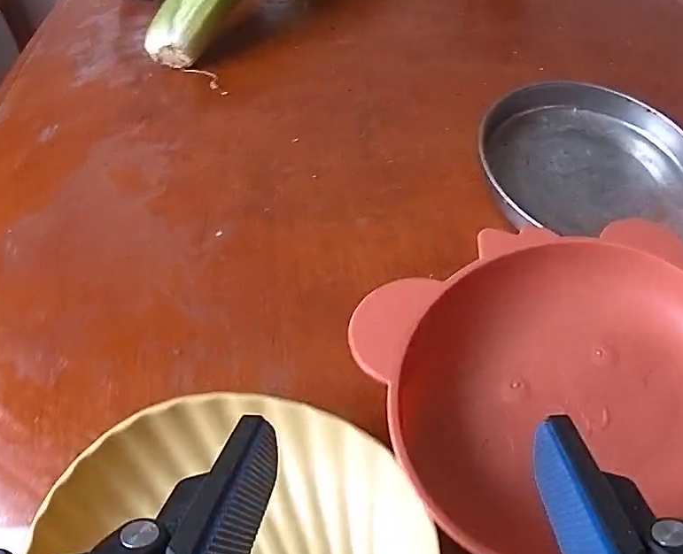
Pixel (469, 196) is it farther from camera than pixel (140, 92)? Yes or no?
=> No
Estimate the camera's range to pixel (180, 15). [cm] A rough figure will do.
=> 33
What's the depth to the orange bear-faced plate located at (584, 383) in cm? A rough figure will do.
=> 20
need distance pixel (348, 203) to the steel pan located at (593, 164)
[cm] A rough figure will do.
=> 14
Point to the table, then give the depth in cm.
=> (239, 198), 28 cm
